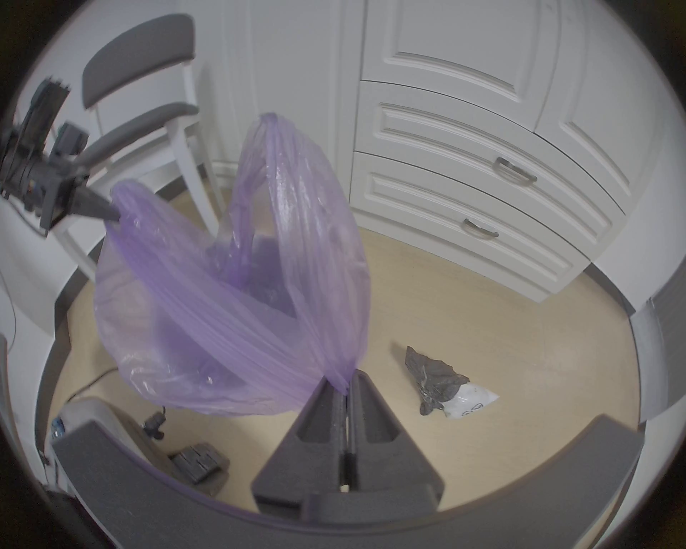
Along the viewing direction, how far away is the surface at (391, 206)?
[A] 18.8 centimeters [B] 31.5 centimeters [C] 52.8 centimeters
C
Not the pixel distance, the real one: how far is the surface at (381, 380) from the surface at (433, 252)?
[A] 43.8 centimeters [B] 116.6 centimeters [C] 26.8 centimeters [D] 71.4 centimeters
A
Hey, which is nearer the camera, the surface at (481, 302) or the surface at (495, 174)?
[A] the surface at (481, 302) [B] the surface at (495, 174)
B
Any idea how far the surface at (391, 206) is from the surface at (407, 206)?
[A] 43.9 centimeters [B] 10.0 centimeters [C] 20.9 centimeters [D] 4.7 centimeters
D
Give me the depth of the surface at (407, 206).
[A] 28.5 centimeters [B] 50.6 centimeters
B
